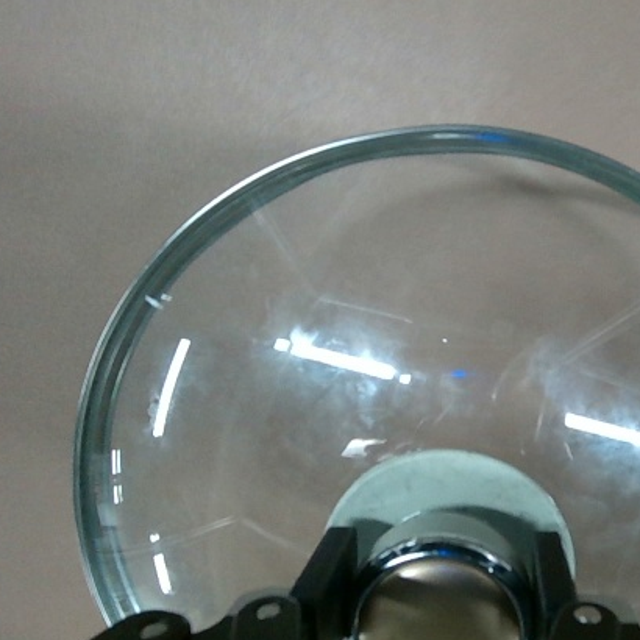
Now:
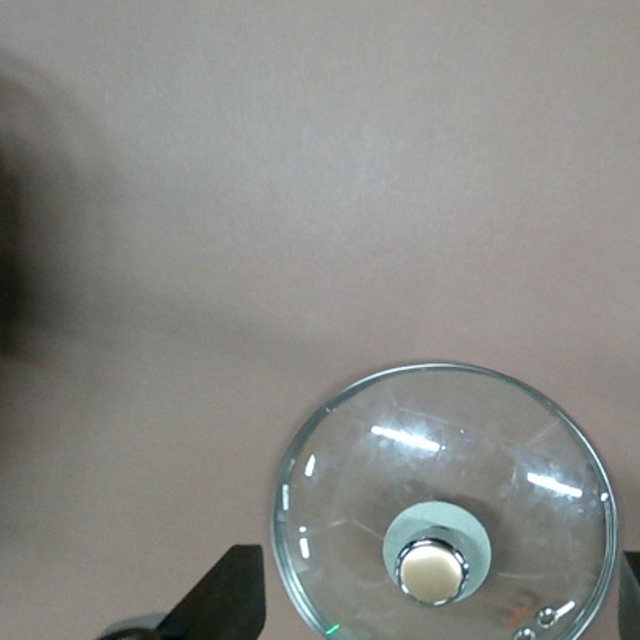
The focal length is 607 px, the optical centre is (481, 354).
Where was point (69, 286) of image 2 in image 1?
out of view
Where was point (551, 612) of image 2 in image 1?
hidden
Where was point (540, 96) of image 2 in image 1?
out of view
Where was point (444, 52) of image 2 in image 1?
out of view
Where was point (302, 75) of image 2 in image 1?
out of view
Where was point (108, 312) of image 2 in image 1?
out of view
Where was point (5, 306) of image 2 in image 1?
out of view
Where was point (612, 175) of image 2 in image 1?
out of view
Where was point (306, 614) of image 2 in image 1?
out of view
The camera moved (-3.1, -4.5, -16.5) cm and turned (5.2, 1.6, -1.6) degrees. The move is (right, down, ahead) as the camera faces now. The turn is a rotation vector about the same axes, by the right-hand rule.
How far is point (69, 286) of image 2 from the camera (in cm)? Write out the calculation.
Match in image 1: out of view, so can't triangulate
Depth: about 42.2 cm
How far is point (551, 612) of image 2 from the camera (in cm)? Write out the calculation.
Match in image 1: hidden, so can't triangulate
Depth: about 42.1 cm
